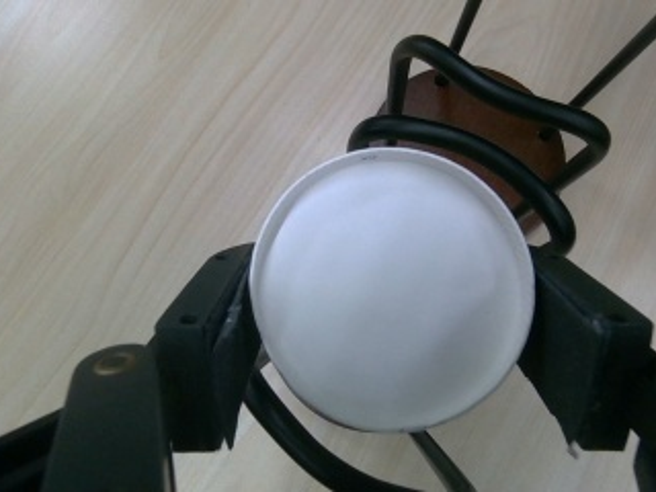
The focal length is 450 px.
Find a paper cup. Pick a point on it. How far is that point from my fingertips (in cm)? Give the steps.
Where the fingertips would meet: at (378, 275), depth ≈ 11.4 cm
Paper cup: at (392, 271), depth ≈ 8.2 cm
Ahead = object depth − fingertip depth = 8.2 − 11.4 = -3.2 cm
Right of the fingertips ≈ 0.0 cm
Down from the fingertips ≈ -0.3 cm
Straight-line distance = √(ahead² + right² + down²) = √((-3.2)² + 0.0² + (-0.3)²) = 3.2 cm
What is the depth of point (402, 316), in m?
0.08
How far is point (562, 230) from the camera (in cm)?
11.4
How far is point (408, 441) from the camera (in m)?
0.22
